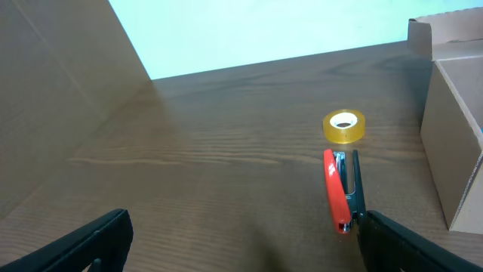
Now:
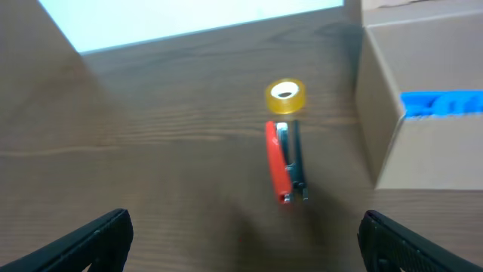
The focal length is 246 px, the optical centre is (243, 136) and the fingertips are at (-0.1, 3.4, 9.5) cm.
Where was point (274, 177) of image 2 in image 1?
[332, 204]
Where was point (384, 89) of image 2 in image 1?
[460, 121]
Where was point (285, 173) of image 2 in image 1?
[344, 202]
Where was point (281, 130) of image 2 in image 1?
[340, 159]
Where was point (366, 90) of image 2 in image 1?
[435, 124]
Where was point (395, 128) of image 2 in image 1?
[477, 164]
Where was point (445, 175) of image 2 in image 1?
out of view
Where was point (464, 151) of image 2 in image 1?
out of view
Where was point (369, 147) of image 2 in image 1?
[439, 184]
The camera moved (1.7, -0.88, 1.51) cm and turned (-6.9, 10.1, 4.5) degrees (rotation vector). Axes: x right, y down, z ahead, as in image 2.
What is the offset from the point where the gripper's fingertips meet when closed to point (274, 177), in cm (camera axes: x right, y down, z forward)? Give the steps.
Match in image 1: (332, 204)
Lens distortion: small, but there's too little parallax to triangulate reliably
Estimated depth ≈ 24.8 cm
Right of the camera = (x - centre x) × depth / focal length = (274 - 243) × 24.8 / 246 = 3.1 cm
Down from the camera = (y - centre y) × depth / focal length = (177 - 136) × 24.8 / 246 = 4.1 cm
Offset = (right, down, depth) - fingertips = (3.1, 4.1, 24.8) - (-0.1, 3.4, 9.5) = (3.2, 0.7, 15.3) cm
Is that point where the fingertips would close? no
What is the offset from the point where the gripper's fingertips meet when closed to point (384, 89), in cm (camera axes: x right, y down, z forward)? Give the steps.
Match in image 1: (460, 121)
Lens distortion: small
With the camera's turn undone = (460, 121) rotated by (6.9, -10.1, -4.5) degrees = (393, 81)
Parallax in x = 393 - 384 = 9 px, too small to triangulate
Estimated depth ≈ 19.4 cm
Right of the camera ≈ 11.3 cm
Down from the camera ≈ -3.7 cm
Offset = (right, down, depth) - fingertips = (11.3, -3.7, 19.4) - (-0.1, 3.4, 9.5) = (11.4, -7.1, 9.9) cm
Is that point where the fingertips would close? no
